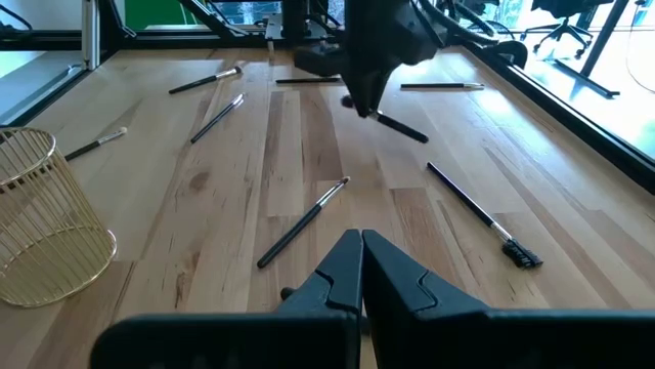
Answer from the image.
Query: Across and up/down, how far is the brush at x=524, y=257 from where the TCP is pointing?
Result: right 0.147 metres / down 0.098 metres
Query: The brush at x=524, y=257: how far in front of the fingers, along the direction the hand points?
Result: ~0.139 metres
